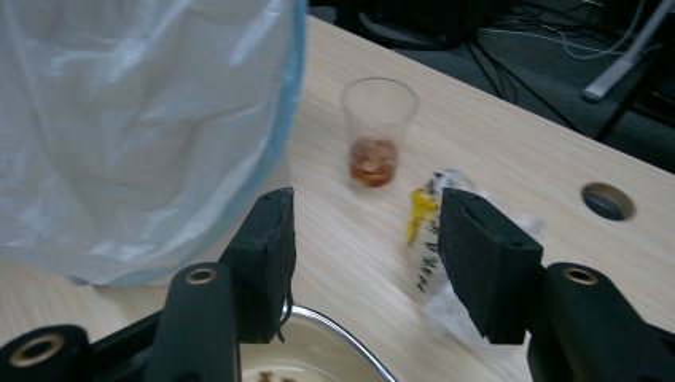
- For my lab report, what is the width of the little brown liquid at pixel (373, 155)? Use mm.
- Roughly 45 mm.
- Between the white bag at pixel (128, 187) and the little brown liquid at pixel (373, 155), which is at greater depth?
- The little brown liquid.
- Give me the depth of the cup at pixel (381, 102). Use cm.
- 33.9 cm or so.
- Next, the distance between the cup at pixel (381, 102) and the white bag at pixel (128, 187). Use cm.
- Roughly 22.9 cm.
